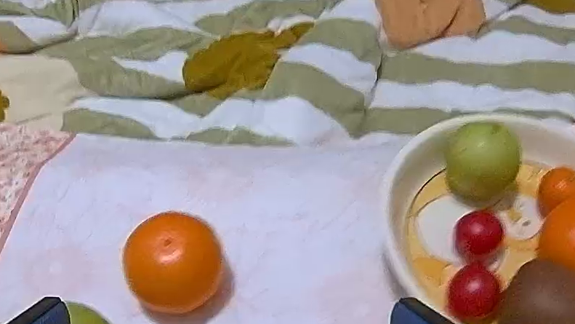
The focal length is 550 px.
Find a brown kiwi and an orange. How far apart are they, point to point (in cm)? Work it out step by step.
Brown kiwi: pixel (551, 306), depth ~ 24.1 cm
Orange: pixel (173, 263), depth ~ 29.0 cm
Offset in the image plane ~ 19.9 cm
Depth offset = 29.0 - 24.1 = 4.9 cm
Straight-line distance = sqrt(offset in the image plane**2 + depth offset**2) = sqrt(19.9**2 + 4.9**2) = 20.5 cm
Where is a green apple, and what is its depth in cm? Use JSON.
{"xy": [482, 160], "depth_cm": 31.9}
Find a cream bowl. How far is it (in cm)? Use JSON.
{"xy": [401, 194], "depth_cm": 33.5}
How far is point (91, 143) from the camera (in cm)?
46.0
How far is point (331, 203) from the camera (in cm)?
36.3
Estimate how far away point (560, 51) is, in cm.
75.4
